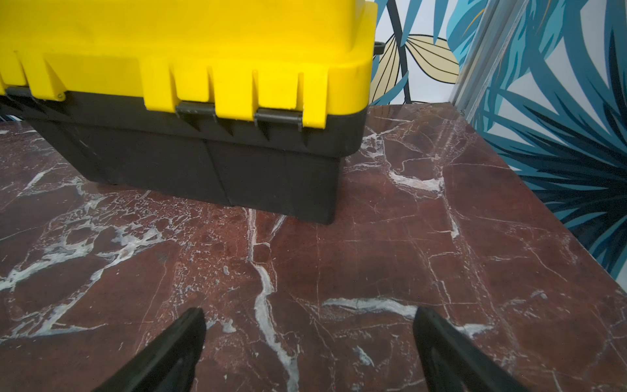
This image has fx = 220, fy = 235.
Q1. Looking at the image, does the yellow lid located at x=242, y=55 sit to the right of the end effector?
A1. No

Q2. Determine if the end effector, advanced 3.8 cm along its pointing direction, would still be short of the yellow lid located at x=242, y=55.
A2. Yes

